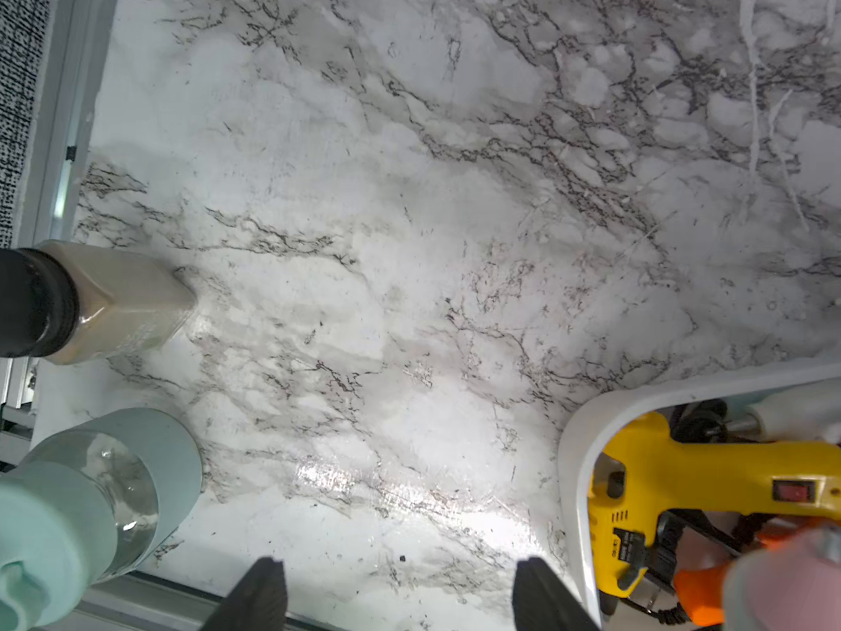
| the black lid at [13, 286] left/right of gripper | Left. |
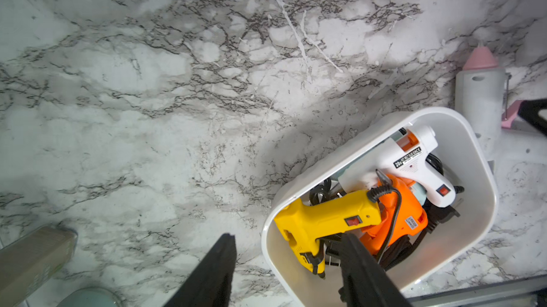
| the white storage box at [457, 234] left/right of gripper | Right. |
